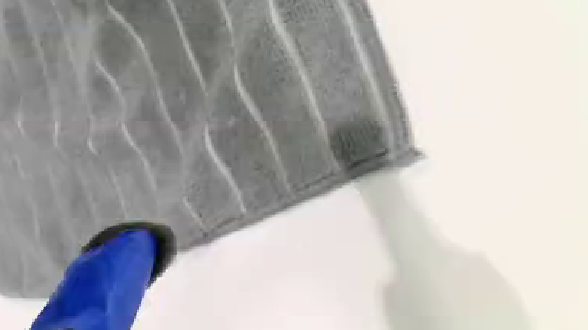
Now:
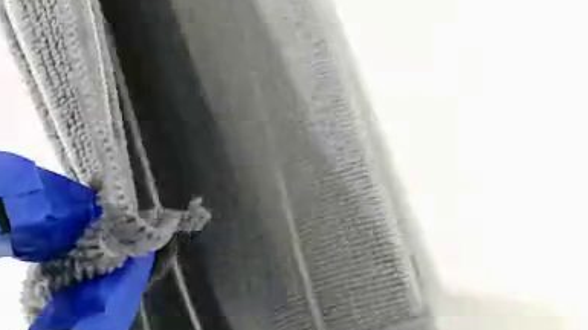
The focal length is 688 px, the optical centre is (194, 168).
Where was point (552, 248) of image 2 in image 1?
[447, 43]
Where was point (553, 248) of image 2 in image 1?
[448, 43]
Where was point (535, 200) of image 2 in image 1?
[442, 11]
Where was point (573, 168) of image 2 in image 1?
out of view
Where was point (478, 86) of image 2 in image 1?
out of view
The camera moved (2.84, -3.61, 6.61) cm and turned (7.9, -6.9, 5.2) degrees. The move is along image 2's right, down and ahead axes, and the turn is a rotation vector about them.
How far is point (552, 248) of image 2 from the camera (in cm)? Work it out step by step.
Same point in image 1: (447, 43)
Lens distortion: small
With the camera's turn undone = (447, 43) rotated by (-7.9, 6.9, -5.2) degrees = (531, 108)
Disparity in y = 108 - 248 = -140 px
Pixels from centre = 108 - 168 = -60 px
Depth = (focal length * move down - pixels from centre * move ahead) / disparity = (688 * (-3.61) - (-60) * 6.61) / (-140) = (-2483.68 - (-396.6)) / (-140) = -2087.08 / (-140) = 14.9 cm
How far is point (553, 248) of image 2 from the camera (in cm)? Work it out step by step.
Same point in image 1: (448, 43)
Lens distortion: small
With the camera's turn undone = (448, 43) rotated by (-7.9, 6.9, -5.2) degrees = (533, 108)
Disparity in y = 108 - 248 = -140 px
Pixels from centre = 108 - 168 = -60 px
Depth = (focal length * move down - pixels from centre * move ahead) / disparity = (688 * (-3.61) - (-60) * 6.61) / (-140) = (-2483.68 - (-396.6)) / (-140) = -2087.08 / (-140) = 14.9 cm
